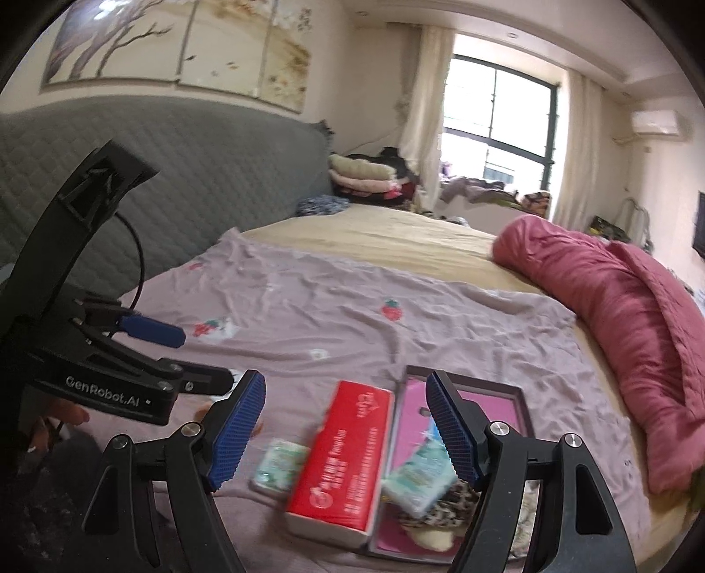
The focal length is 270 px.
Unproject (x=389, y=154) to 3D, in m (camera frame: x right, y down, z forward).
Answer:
(0.439, -1.556, 2.570)

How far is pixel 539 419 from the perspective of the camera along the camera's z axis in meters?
0.343

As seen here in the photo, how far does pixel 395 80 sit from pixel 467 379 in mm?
3133

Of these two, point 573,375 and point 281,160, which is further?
point 281,160

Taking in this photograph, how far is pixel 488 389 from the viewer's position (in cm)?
41.6

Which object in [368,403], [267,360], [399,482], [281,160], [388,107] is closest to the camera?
[399,482]

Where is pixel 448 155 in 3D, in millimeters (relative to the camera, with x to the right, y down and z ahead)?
(1327, -1922, 3033)

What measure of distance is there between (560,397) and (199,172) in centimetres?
121.4

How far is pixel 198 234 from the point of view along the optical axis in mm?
839

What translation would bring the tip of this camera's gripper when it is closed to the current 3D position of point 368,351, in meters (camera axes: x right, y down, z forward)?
(0.038, 0.057, 0.377)

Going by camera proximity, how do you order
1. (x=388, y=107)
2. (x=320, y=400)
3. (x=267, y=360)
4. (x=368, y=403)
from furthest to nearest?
(x=388, y=107) → (x=267, y=360) → (x=320, y=400) → (x=368, y=403)

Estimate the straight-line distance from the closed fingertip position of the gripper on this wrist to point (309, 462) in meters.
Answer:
0.152

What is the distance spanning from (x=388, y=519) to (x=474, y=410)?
0.804 ft

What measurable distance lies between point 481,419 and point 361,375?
37.8 centimetres

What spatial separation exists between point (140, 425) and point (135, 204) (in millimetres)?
622

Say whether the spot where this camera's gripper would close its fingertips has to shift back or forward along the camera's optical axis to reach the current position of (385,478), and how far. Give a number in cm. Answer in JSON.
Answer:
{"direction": "forward", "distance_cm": 9.6}

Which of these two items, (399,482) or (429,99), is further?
(429,99)

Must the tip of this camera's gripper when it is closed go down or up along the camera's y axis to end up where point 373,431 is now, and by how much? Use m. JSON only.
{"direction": "down", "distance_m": 0.099}

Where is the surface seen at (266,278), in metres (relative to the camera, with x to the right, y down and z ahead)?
(-0.219, -0.062, 0.710)

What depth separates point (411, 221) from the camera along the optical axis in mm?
1599

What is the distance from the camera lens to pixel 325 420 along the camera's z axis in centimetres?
26.8

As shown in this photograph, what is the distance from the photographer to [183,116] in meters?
0.634

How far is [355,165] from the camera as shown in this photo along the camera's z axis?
6.211 ft

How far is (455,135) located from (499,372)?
353.5 cm

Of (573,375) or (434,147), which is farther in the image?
(434,147)

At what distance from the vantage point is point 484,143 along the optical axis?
9.244ft

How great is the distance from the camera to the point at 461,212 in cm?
270.9
